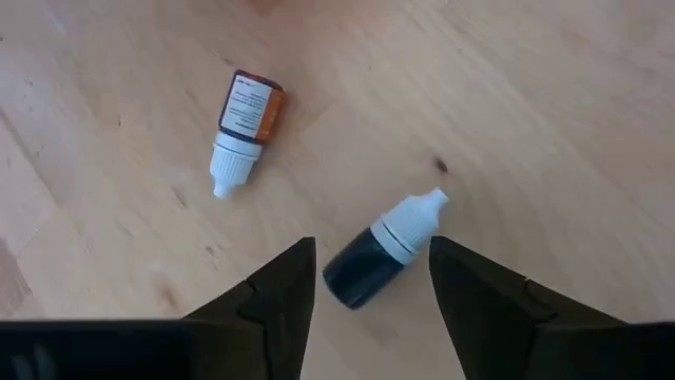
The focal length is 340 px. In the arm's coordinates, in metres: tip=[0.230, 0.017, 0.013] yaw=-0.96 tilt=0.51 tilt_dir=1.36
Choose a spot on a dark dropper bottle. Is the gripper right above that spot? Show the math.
Dark dropper bottle: pixel (382, 250)
Where the gripper would land: (372, 249)
Offset right in the picture: about 0.003 m
Offset up in the picture: about 0.000 m
Picture right, in the arm's axes = (cos(yaw), sin(yaw)) = (cos(-0.96), sin(-0.96)) = (0.574, -0.819)
Picture up, in the arm's axes = (-sin(yaw), cos(yaw)) = (0.819, 0.574)
Move = offset right * picture right + offset up * picture up = 0.003 * (0.574, -0.819) + 0.000 * (0.819, 0.574) = (0.002, -0.002) m
Goal = tip + move = (0.230, 0.017) + (0.002, -0.002) = (0.232, 0.015) m
Distance to move = sqrt(0.002^2 + (-0.002)^2) = 0.003 m
Lined up (within 0.02 m)? 0.003 < 0.02, so yes
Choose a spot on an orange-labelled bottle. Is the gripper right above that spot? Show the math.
Orange-labelled bottle: pixel (244, 127)
Where the gripper would land: (372, 249)
Offset right in the picture: about -0.048 m
Offset up in the picture: about 0.042 m
Picture right, in the arm's axes = (cos(yaw), sin(yaw)) = (cos(-0.96), sin(-0.96)) = (0.574, -0.819)
Picture up, in the arm's axes = (-sin(yaw), cos(yaw)) = (0.819, 0.574)
Move = offset right * picture right + offset up * picture up = -0.048 * (0.574, -0.819) + 0.042 * (0.819, 0.574) = (0.007, 0.063) m
Goal = tip + move = (0.230, 0.017) + (0.007, 0.063) = (0.237, 0.080) m
Distance to move = sqrt(0.007^2 + 0.063^2) = 0.063 m
Lined up (within 0.02 m)? 0.063 >= 0.02, so no
